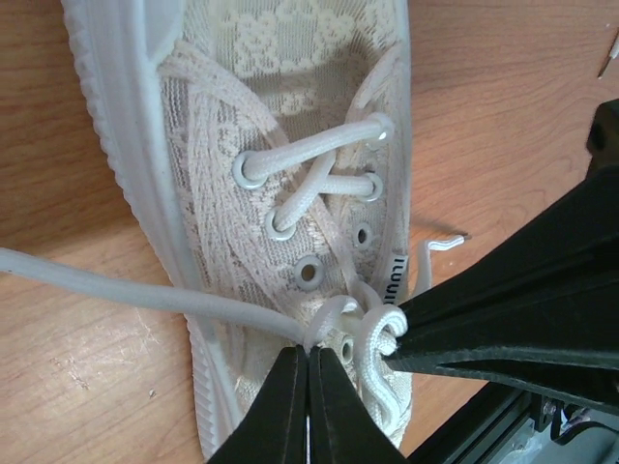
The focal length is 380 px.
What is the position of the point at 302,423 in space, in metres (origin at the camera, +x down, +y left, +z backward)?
(0.033, 0.001, -0.065)

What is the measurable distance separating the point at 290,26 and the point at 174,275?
74 millimetres

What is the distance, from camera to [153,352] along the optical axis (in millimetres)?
138

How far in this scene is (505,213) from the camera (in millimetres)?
261

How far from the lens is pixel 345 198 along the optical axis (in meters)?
0.110

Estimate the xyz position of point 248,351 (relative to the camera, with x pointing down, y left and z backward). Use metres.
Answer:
(0.030, 0.015, -0.097)

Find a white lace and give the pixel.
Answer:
(145, 295)

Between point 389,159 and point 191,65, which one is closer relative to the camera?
point 191,65

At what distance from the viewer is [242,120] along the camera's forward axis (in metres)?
0.087

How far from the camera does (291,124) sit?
11.3cm

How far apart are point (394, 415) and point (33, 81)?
139mm

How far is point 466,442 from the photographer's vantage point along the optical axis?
1.017 ft

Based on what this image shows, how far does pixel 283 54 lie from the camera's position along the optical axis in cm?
10.5

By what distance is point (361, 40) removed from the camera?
0.110 meters

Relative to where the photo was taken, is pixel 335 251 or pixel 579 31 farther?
pixel 579 31

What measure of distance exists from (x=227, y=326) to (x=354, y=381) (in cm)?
3.9

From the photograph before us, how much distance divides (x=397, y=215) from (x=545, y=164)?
21.6 centimetres

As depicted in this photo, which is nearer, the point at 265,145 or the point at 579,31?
the point at 265,145
